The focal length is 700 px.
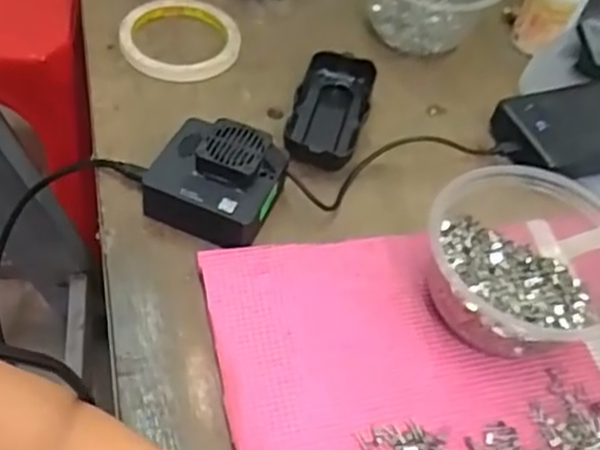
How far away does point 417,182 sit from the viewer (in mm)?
509

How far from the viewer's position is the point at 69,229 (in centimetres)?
94.4

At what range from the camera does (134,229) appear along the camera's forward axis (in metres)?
0.454

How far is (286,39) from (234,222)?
217 mm

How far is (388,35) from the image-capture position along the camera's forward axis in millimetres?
612

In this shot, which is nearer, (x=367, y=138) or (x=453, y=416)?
(x=453, y=416)

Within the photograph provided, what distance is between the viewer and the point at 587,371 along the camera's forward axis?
16.81 inches

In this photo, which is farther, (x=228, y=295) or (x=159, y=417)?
(x=228, y=295)

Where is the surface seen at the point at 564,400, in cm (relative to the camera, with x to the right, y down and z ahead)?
(14.6, 9.9, 41.1)

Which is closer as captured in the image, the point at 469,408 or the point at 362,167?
the point at 469,408

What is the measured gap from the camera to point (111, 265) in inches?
17.25

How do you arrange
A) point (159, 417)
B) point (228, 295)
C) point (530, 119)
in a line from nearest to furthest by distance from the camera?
1. point (159, 417)
2. point (228, 295)
3. point (530, 119)

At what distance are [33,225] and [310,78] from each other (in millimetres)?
548

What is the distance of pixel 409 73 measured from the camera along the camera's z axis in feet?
1.954

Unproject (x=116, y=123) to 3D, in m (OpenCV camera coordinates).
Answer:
(-0.141, -0.078, 0.528)

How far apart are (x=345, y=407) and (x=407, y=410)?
0.111ft

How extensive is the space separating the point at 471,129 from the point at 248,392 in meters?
0.291

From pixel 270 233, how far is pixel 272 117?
0.109 metres

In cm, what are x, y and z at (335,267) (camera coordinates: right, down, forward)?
(2.1, 2.8, 44.8)

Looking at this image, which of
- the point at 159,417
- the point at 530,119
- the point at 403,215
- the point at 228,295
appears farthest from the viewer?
the point at 530,119

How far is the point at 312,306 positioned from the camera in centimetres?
42.8

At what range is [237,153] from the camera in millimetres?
447

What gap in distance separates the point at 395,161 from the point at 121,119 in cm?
20.8
